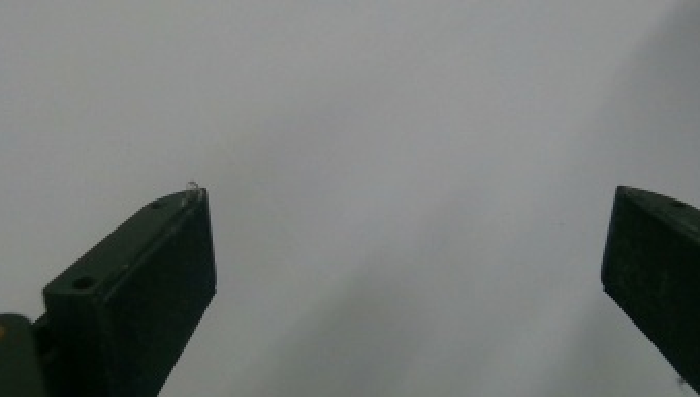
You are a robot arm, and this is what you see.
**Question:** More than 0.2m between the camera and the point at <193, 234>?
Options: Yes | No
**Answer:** No

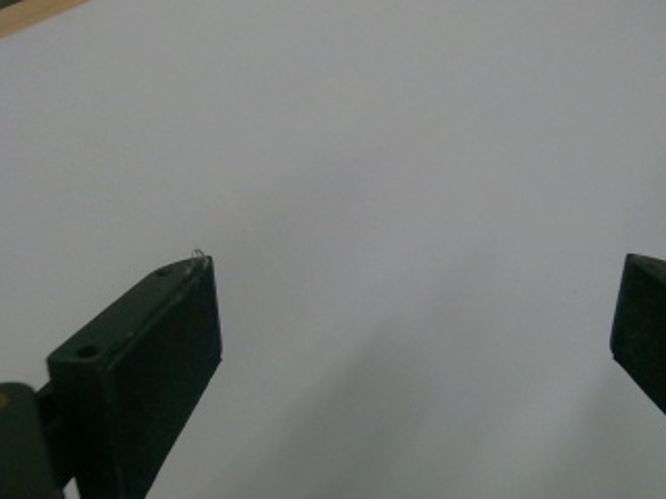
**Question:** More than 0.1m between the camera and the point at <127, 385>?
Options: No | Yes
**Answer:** No

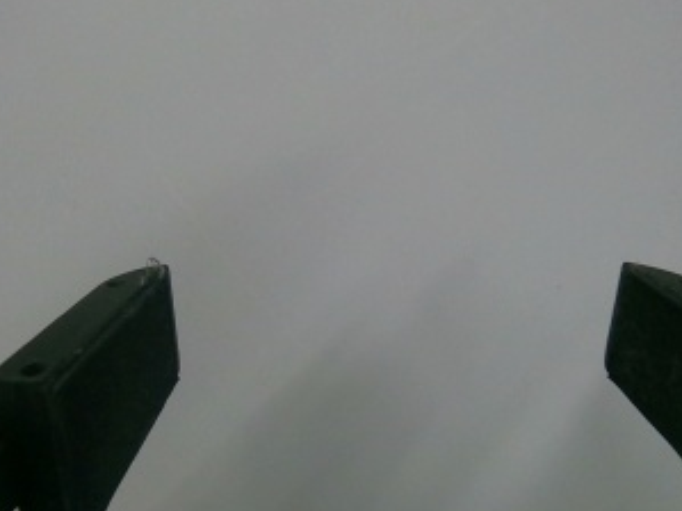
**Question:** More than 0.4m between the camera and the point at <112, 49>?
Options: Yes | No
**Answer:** No

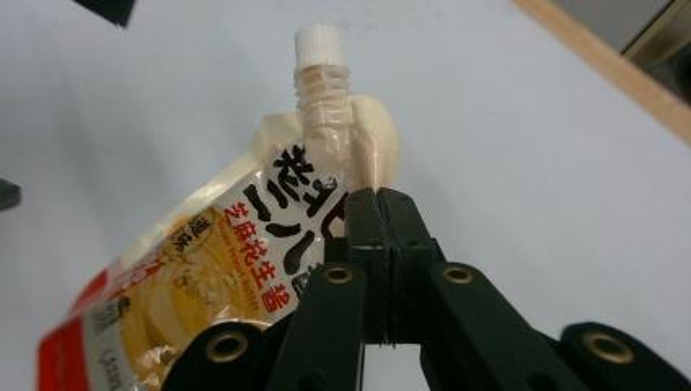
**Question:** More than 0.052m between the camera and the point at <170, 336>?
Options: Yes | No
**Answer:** Yes

